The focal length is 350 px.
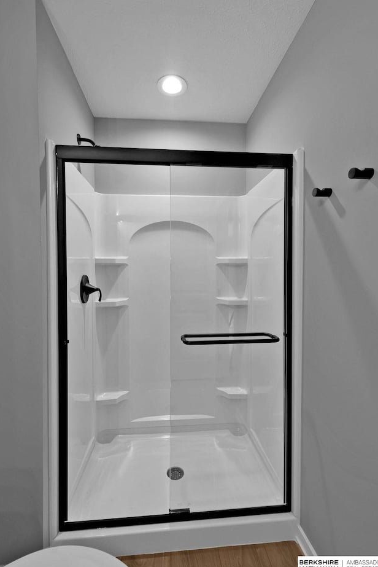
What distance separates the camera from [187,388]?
5.61 feet

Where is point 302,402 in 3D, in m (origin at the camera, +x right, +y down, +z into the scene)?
(0.54, 0.57, 1.67)

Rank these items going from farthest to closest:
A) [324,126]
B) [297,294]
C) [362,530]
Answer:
[297,294], [324,126], [362,530]

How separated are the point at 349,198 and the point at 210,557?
65.0 inches

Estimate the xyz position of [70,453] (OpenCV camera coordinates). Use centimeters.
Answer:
(-60, 85, 175)

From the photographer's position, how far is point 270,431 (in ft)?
5.81

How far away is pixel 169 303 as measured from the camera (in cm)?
245

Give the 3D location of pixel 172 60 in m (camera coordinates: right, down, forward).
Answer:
(-0.09, -1.23, 1.93)

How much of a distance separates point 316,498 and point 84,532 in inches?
41.9

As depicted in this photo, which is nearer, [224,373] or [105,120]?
[224,373]

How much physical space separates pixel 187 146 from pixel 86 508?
7.98 feet

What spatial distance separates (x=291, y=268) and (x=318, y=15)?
108 cm

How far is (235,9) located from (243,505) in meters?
2.32

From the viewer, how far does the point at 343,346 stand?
51.1 inches

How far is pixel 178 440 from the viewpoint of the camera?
1728mm

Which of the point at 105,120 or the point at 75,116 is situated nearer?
the point at 75,116

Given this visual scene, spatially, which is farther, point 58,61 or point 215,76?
point 215,76

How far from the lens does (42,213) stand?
1506mm

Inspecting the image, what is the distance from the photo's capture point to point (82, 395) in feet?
6.48

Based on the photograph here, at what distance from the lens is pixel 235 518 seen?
1681 millimetres

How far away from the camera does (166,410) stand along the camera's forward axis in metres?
2.05

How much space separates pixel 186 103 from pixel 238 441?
216 cm

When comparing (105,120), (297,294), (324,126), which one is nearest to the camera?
(324,126)
